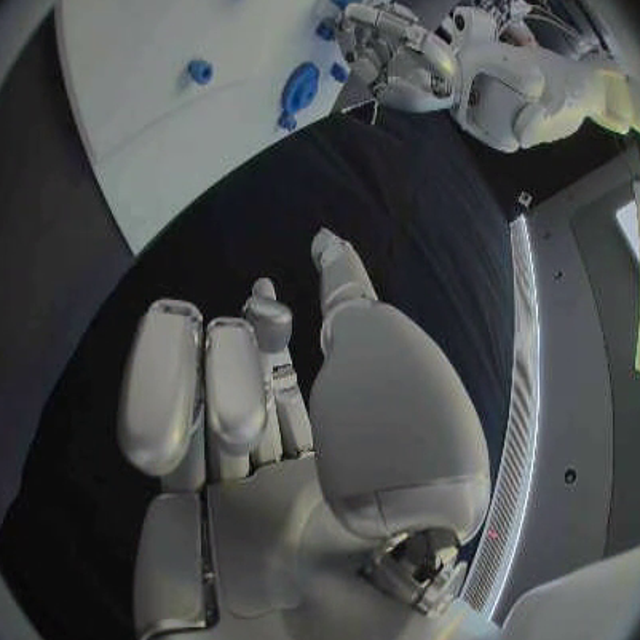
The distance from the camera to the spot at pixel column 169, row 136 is 12.5 cm.
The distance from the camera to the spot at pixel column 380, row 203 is 91.0 cm.
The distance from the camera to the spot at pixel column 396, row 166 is 108.1 cm.
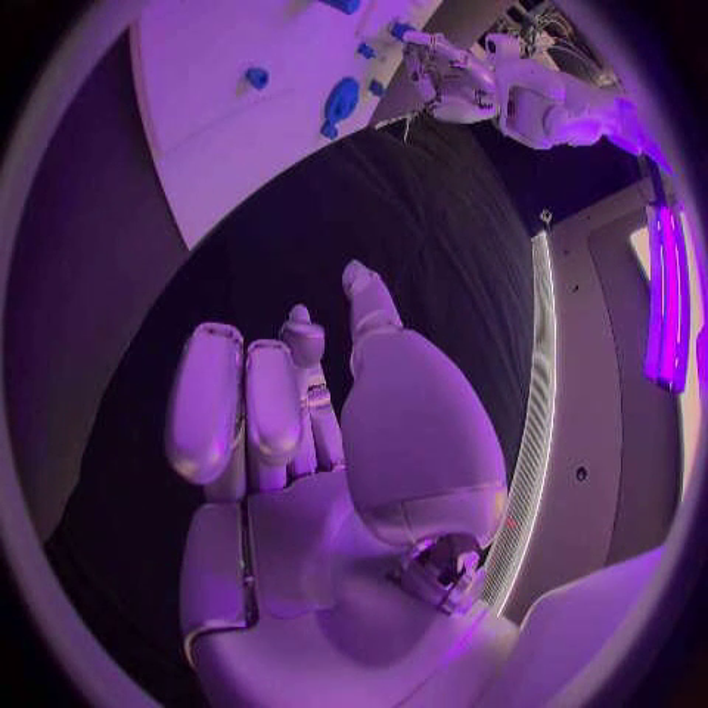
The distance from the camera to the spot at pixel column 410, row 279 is 78.1 cm.
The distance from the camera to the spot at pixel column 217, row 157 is 12.2 cm.
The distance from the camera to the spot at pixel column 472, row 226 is 113.7 cm.
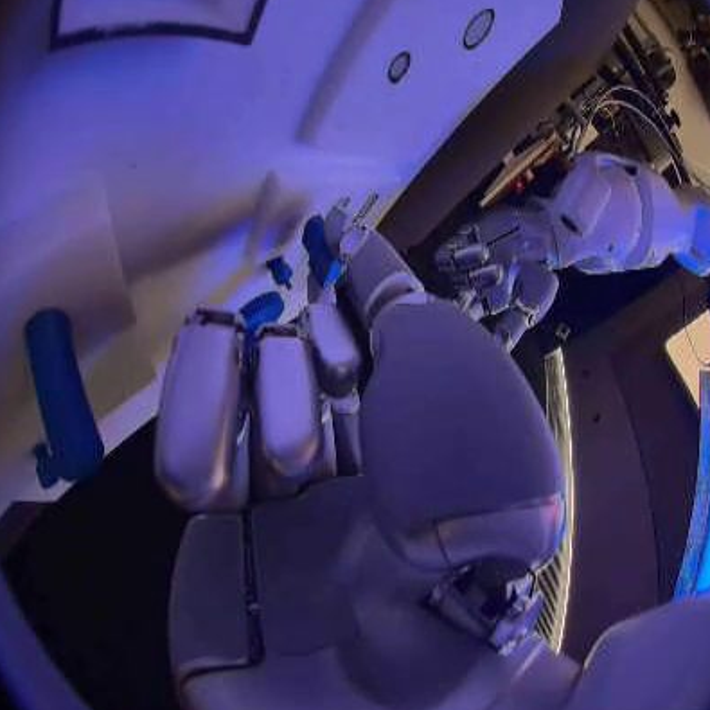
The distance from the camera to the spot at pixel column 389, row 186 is 17.0 cm.
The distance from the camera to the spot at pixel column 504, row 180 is 117.2 cm.
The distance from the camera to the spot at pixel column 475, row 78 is 9.7 cm.
